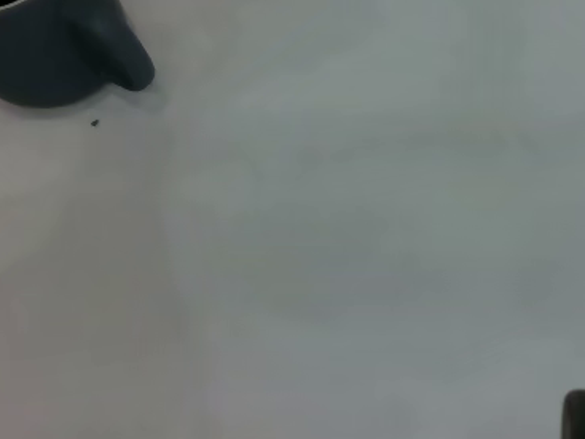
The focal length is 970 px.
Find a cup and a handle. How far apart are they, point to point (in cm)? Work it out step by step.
Cup: pixel (26, 8), depth ≈ 45.4 cm
Handle: pixel (110, 48), depth ≈ 48.6 cm
Difference across the image ≈ 3.2 cm
Depth difference = 48.6 - 45.4 = 3.2 cm
Total distance = √(difference across the image² + depth difference²) = √(3.2² + 3.2²) = 4.5 cm
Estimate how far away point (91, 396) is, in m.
0.442
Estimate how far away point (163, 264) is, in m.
0.473
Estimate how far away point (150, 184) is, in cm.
49.4
